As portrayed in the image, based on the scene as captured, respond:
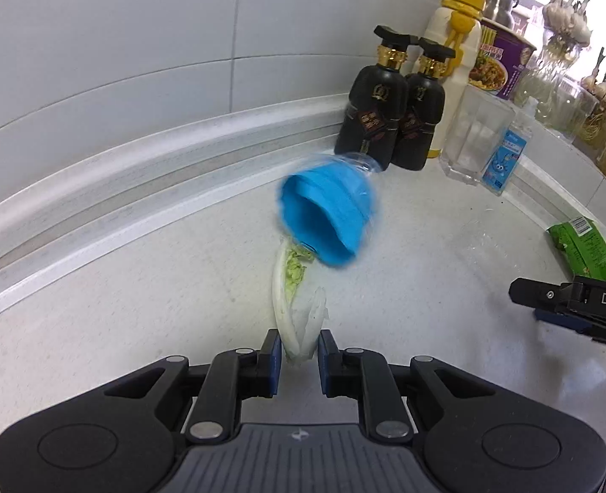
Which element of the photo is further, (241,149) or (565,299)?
(241,149)

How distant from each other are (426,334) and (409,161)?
0.710 ft

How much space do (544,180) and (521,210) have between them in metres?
0.055

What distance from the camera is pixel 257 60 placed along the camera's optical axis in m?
0.218

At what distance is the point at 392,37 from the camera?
0.229 meters

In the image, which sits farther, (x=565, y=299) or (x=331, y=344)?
(x=565, y=299)

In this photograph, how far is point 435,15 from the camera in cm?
26.2

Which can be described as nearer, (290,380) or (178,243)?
(290,380)

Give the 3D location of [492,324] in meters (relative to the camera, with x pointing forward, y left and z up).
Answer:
(0.201, -0.144, -0.057)

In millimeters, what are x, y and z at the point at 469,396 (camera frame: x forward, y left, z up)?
(71, -47, -41)

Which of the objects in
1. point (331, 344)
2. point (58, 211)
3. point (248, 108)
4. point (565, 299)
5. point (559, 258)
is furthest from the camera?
point (559, 258)

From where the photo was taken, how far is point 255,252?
21.4 centimetres

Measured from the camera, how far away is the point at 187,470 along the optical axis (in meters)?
0.044

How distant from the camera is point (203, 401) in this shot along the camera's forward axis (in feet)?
0.221

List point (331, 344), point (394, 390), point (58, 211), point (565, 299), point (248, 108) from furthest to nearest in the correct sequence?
point (248, 108) > point (58, 211) > point (565, 299) > point (331, 344) > point (394, 390)

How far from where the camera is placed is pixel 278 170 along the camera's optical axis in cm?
29.1

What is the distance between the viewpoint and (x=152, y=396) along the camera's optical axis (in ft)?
0.219

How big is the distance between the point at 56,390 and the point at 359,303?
19.3 centimetres

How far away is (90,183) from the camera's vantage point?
0.171 m

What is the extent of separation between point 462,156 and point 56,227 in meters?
0.425

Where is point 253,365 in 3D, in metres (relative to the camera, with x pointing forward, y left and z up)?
(0.099, 0.016, -0.039)

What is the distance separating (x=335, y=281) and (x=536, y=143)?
0.340 meters

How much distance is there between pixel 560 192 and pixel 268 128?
366 mm
